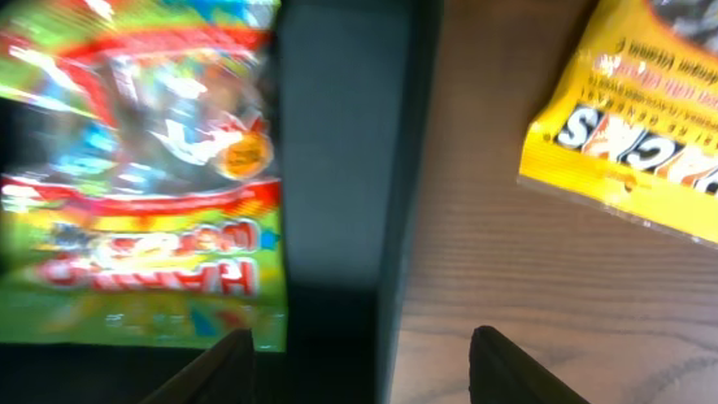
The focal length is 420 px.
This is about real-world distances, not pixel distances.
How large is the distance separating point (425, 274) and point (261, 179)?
10.0 cm

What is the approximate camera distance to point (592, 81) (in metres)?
0.186

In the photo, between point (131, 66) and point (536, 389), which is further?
point (131, 66)

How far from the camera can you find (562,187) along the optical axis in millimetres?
195

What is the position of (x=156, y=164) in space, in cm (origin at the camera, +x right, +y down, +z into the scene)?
(-9.1, -1.7, 18.9)

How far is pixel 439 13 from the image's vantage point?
195 millimetres

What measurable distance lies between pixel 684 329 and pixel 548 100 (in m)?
0.156

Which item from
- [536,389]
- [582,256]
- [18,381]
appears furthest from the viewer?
[582,256]

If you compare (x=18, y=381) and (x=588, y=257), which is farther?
(x=588, y=257)

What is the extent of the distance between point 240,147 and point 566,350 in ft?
0.689

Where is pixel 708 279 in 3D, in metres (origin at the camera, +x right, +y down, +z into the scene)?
(0.193, 0.043, 0.231)

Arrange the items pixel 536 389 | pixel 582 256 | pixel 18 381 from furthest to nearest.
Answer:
pixel 582 256, pixel 18 381, pixel 536 389

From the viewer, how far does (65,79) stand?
178 mm

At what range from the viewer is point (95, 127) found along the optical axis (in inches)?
7.27

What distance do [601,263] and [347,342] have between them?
14.5cm

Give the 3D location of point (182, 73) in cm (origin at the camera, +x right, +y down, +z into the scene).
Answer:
(-7.5, -5.5, 17.9)

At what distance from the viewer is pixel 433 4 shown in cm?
19.3

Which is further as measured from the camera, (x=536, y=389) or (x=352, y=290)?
(x=352, y=290)

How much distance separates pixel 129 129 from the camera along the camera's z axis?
18.6 cm

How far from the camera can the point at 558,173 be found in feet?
0.643

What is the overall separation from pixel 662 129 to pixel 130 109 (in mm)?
234

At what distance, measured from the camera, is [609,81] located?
0.604 feet
